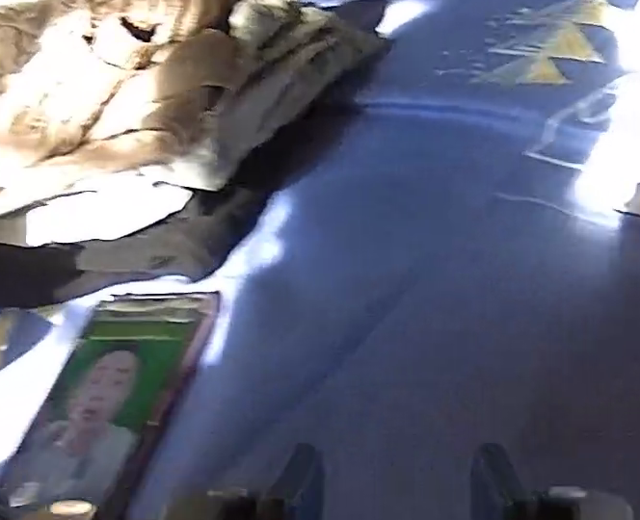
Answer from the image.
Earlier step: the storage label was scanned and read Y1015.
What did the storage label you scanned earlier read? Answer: Y1015
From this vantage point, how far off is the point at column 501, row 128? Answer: Close to 38.7 cm.
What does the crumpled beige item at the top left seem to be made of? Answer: Fabric
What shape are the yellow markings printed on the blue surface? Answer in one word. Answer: Triangular
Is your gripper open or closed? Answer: It is open
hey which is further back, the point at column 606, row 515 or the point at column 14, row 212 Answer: The point at column 14, row 212 lies farther out.
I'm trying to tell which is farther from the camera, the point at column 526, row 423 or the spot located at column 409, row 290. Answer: The spot located at column 409, row 290 is further away.
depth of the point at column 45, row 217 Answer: Around 39.7 cm.
